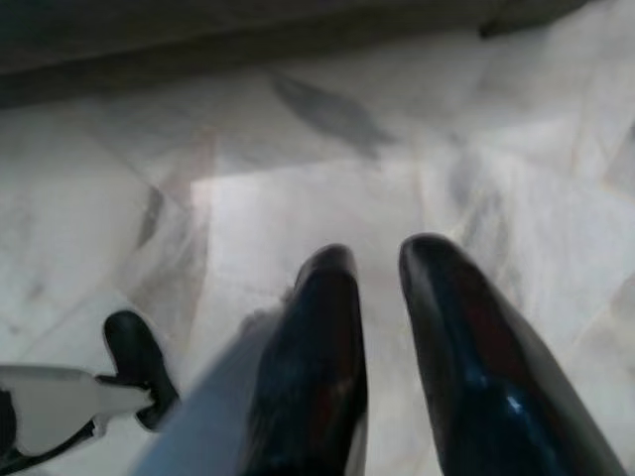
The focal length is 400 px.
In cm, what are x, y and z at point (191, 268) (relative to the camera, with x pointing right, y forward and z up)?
(-20.2, 63.9, -5.6)

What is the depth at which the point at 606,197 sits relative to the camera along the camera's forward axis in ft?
2.124

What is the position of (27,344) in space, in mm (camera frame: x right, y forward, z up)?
(-468, 639, -179)

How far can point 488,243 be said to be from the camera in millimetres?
645

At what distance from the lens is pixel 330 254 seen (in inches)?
3.54

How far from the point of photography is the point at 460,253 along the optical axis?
0.082m

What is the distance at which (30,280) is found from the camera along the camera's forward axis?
25.17 inches

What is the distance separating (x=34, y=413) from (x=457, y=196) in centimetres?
60.0

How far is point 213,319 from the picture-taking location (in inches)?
25.16

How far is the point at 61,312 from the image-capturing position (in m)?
0.639

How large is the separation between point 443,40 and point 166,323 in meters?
0.663

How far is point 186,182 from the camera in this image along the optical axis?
0.643 m

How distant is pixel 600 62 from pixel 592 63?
0.50 inches

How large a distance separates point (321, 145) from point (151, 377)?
0.423m

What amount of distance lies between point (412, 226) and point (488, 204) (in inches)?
5.09

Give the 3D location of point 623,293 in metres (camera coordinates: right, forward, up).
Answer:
(0.495, 0.646, -0.097)

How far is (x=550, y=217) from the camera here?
0.646 metres

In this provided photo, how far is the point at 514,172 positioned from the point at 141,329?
0.634 meters
